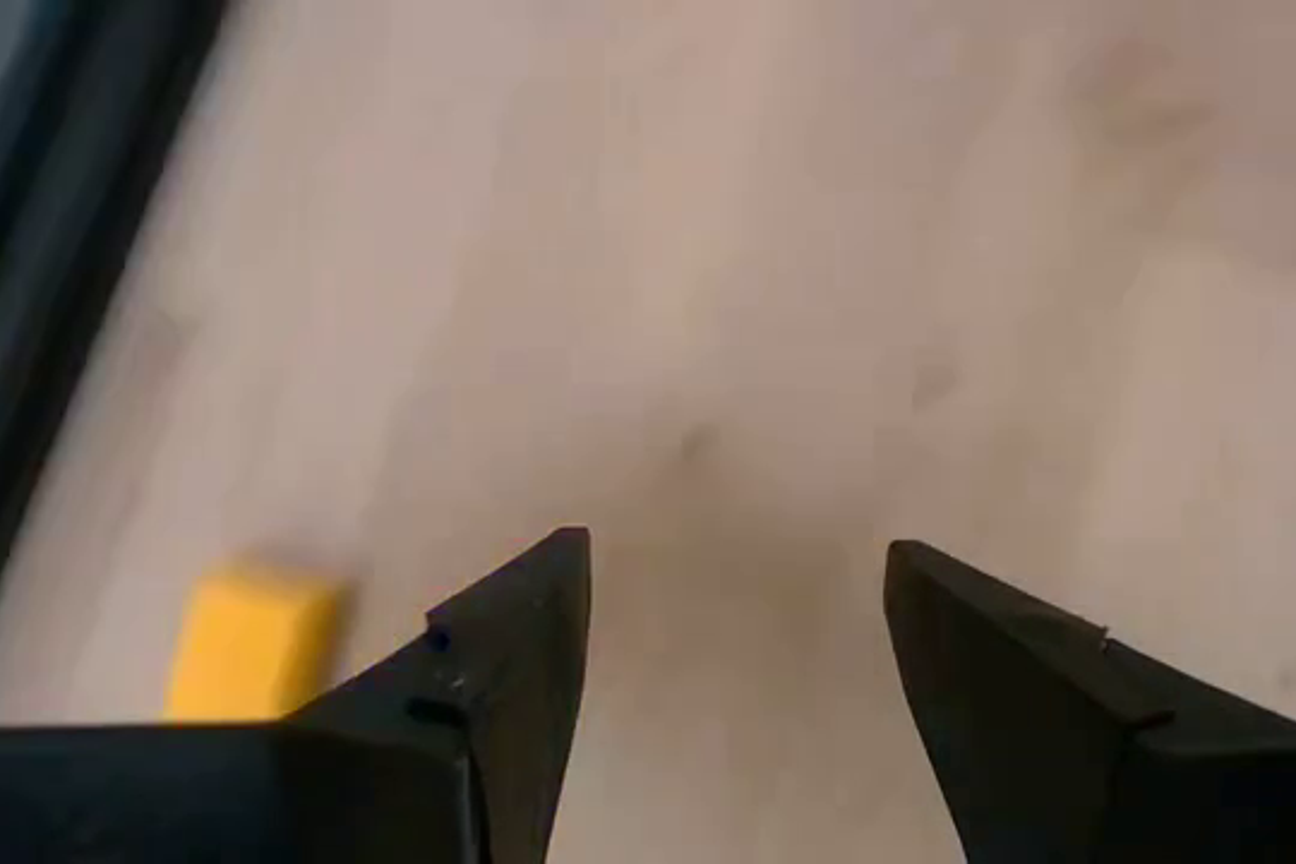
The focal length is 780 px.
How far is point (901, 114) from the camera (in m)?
0.168
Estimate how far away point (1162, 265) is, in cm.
17.0
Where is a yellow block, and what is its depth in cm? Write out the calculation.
Position in the image: (258, 632)
Edge pixels: (180, 634), (325, 668)
Span in pixels = √((325 - 180)² + (668 - 634)²) = 149 px
Real span ≈ 2.9 cm
Depth = focal length · real span / span in pixels = 780 · 2.9 / 149 = 15.2 cm
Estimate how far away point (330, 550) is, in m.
0.158
